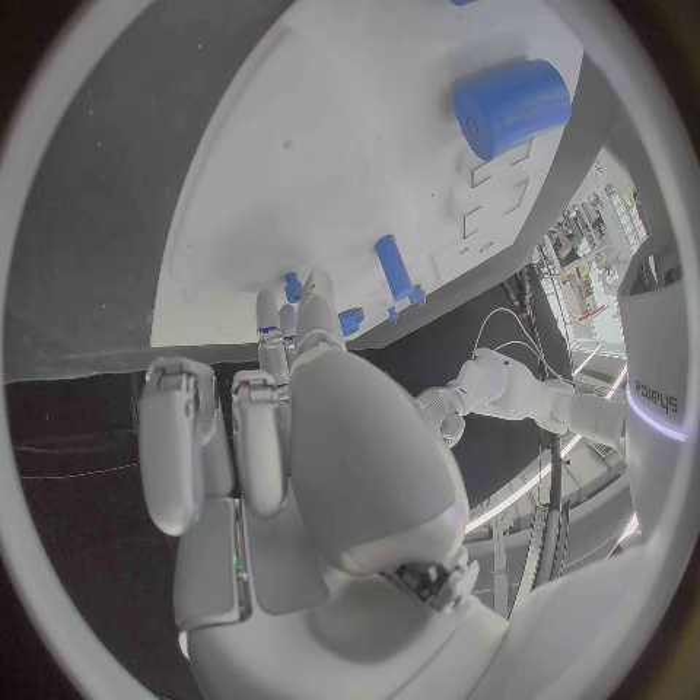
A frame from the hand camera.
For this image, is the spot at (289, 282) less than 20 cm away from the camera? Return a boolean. True
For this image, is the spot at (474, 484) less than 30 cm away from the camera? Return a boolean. False
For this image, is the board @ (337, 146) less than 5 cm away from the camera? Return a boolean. False
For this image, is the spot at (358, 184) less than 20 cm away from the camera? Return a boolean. True
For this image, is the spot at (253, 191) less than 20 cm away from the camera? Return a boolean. True
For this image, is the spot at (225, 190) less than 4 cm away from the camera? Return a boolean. False
